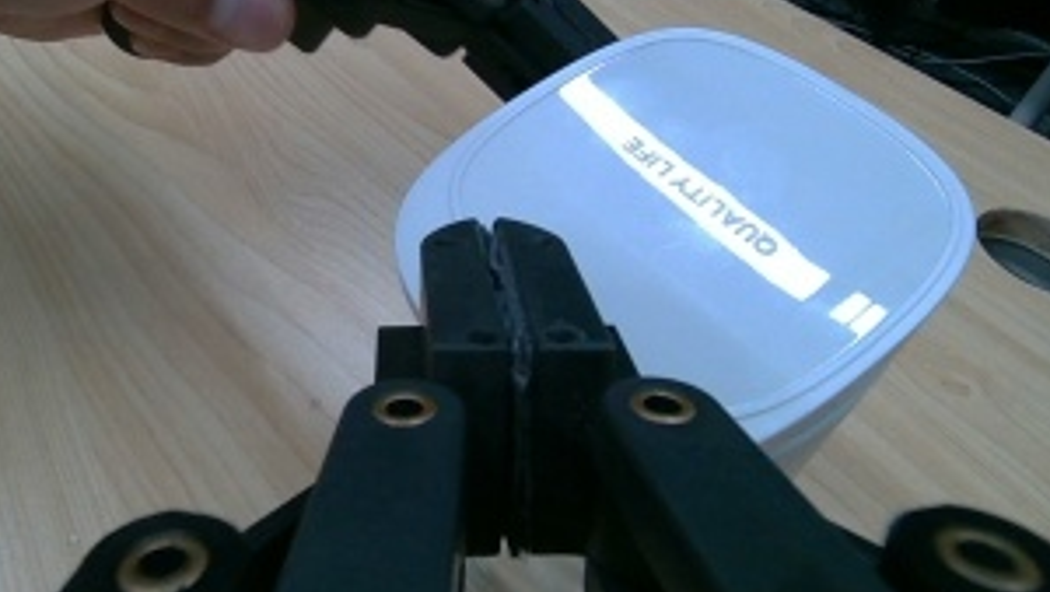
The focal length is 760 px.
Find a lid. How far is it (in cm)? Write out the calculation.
Location: (754, 211)
Opposite edges: (475, 129), (930, 311)
Apparent size = √((930 − 475)² + (311 − 129)²) = 490 px
Real size ≈ 7.8 cm
Depth = focal length × real size / apparent size = 760 × 7.8 / 490 = 12.1 cm
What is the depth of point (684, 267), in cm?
11.7
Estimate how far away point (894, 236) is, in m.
0.111
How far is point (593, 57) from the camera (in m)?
0.153
